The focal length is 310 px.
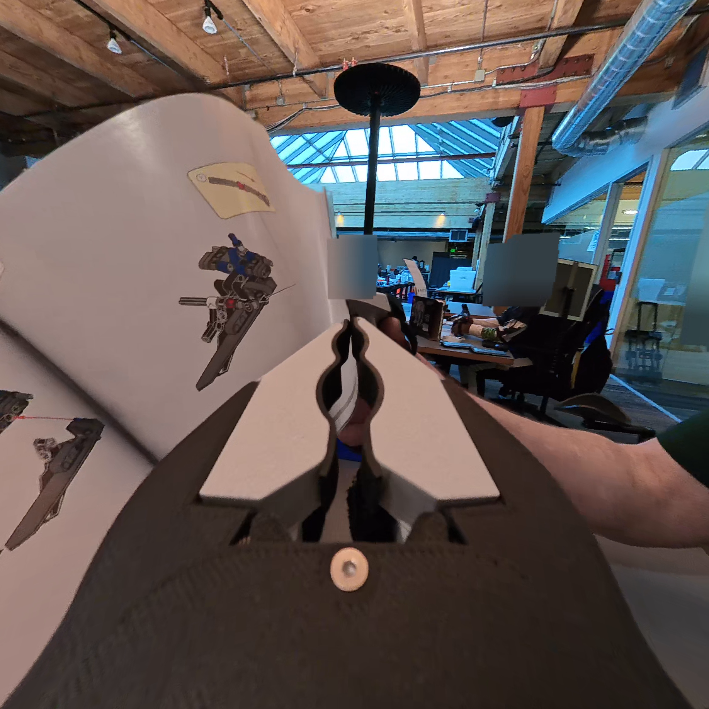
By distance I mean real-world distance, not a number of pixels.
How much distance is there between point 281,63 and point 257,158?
5081 millimetres

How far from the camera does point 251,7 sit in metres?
2.616

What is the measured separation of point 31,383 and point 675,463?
0.542 metres

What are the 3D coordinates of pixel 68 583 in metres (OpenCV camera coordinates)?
(-0.105, 0.084, 0.113)

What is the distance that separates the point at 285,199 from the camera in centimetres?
16.6

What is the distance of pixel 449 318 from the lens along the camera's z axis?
2.845 meters

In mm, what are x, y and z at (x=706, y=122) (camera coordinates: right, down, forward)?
(3006, -1983, 2678)

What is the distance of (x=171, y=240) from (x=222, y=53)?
5.161 metres

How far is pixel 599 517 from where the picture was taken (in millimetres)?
331

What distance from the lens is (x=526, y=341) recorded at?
1.934m

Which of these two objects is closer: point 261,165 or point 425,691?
point 425,691

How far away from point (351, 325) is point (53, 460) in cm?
14.3

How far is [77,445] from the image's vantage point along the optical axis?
0.479 feet

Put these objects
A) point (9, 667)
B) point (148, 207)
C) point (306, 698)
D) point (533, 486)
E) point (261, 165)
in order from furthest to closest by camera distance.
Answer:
point (261, 165) > point (148, 207) > point (9, 667) > point (533, 486) > point (306, 698)

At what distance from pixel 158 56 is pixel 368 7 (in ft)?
8.462

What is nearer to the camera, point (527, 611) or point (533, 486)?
point (527, 611)

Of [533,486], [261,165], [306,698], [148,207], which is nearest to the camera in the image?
[306,698]

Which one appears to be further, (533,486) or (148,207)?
(148,207)

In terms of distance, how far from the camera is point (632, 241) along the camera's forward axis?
11.658 feet

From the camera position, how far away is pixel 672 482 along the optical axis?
12.83 inches

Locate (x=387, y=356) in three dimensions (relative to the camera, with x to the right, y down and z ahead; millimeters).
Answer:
(11, 1, 106)

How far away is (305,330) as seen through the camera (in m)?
0.157

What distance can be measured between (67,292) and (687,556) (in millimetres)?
693
